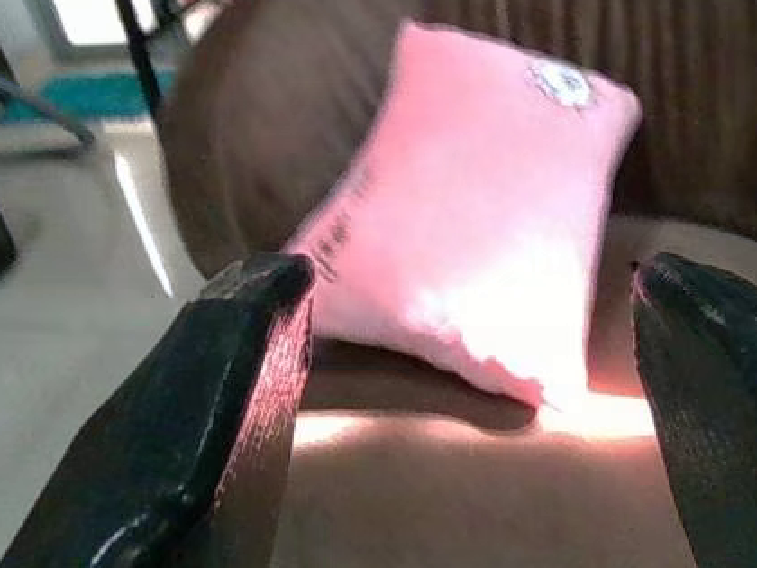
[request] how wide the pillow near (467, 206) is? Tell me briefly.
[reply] Probably around 23.8 cm.
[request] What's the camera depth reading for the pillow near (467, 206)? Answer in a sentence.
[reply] The camera is 61.8 cm from the pillow near (467, 206).
